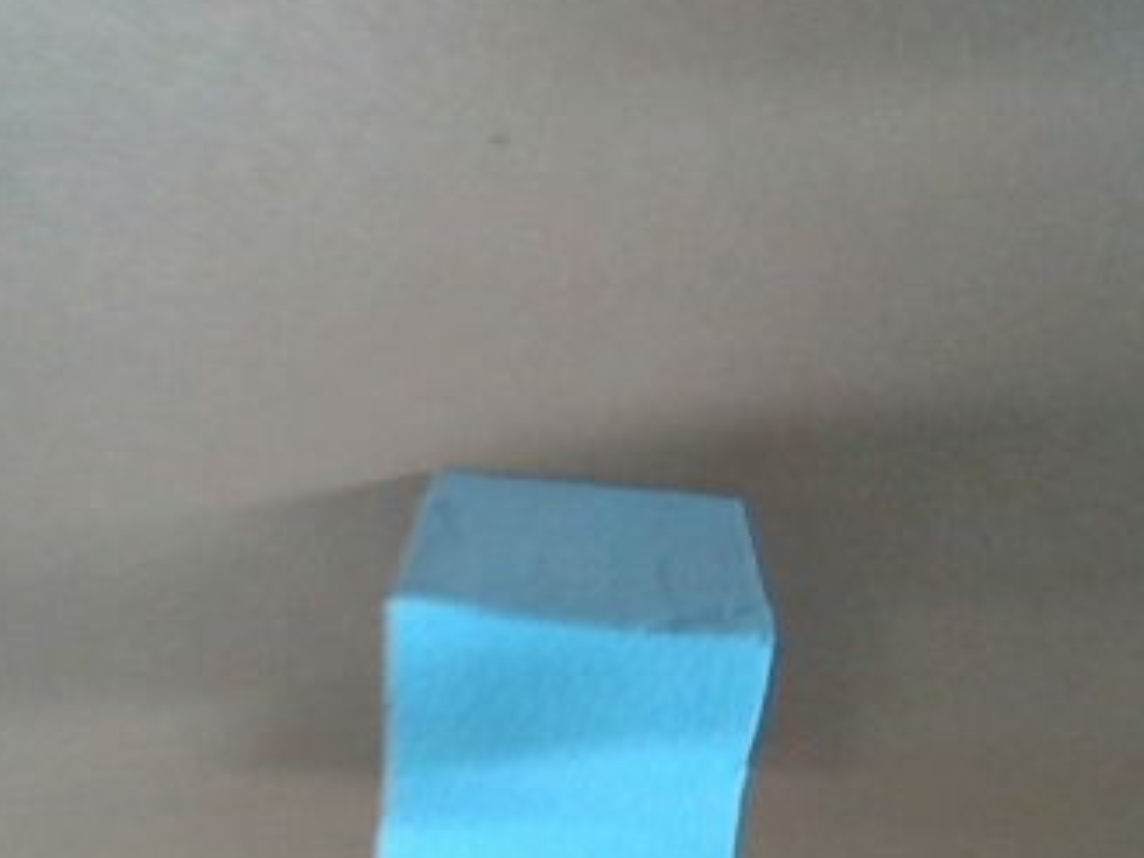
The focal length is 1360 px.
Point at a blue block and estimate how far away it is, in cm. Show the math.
Pixel: (575, 628)
Endpoints: (385, 687), (754, 725)
Size in pixels = √((754 - 385)² + (725 - 687)²) = 371 px
Physical size ≈ 5.9 cm
Distance = focal length × physical size / size in pixels = 1360 × 5.9 / 371 = 21.6 cm
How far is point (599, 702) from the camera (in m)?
0.218
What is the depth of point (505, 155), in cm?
24.1
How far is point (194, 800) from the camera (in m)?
0.292
